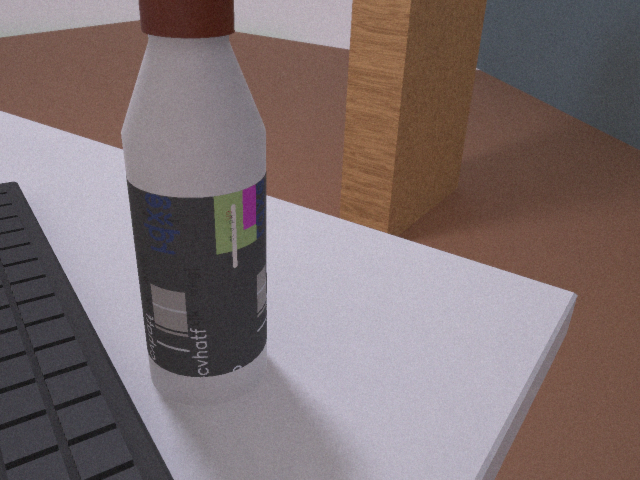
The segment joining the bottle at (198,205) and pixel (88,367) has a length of 3.4 inches.
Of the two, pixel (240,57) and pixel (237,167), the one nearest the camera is pixel (237,167).
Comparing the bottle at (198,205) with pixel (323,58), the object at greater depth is pixel (323,58).
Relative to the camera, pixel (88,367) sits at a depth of 9.1 inches.
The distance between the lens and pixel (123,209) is 15.6 inches.
